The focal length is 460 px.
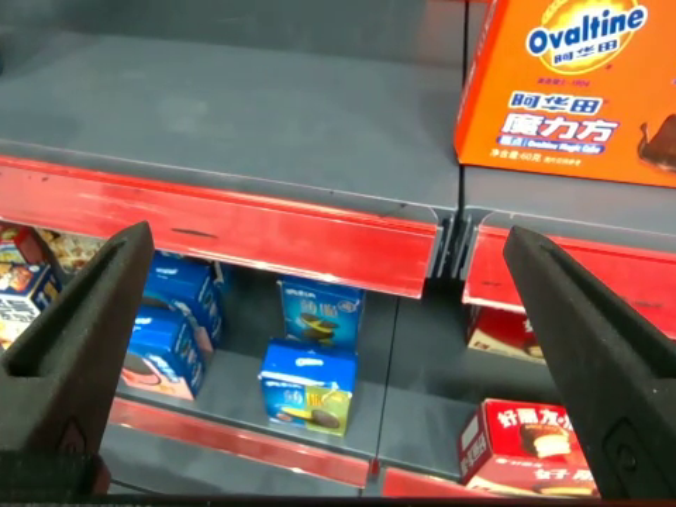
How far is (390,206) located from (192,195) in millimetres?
104

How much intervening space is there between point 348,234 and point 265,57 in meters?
0.165

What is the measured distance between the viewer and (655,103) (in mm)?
212

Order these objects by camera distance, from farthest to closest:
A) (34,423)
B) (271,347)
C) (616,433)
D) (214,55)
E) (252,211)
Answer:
1. (271,347)
2. (214,55)
3. (252,211)
4. (616,433)
5. (34,423)

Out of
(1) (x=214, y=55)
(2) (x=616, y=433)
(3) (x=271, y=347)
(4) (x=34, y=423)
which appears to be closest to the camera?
(4) (x=34, y=423)

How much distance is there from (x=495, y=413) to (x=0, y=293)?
0.550m

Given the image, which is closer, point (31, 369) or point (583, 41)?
point (31, 369)

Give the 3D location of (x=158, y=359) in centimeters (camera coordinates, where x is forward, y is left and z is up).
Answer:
(49.0, 19.7, -11.7)

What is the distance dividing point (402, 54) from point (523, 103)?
0.443ft

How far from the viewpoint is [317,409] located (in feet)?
1.659

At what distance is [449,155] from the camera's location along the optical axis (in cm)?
26.1

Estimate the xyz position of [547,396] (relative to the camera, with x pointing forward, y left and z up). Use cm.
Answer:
(59.5, -25.7, -17.7)

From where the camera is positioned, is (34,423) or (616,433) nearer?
(34,423)

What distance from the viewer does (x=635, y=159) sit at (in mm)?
236

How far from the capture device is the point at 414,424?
569mm

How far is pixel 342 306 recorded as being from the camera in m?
0.537

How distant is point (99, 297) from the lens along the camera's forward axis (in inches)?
3.45

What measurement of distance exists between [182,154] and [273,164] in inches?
2.08

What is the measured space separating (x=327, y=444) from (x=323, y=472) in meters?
0.053

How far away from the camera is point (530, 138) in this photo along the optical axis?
0.772 feet

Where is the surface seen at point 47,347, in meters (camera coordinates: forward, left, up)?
(0.078, 0.052, -0.017)

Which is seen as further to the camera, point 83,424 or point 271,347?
point 271,347

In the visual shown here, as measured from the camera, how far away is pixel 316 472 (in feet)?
1.894
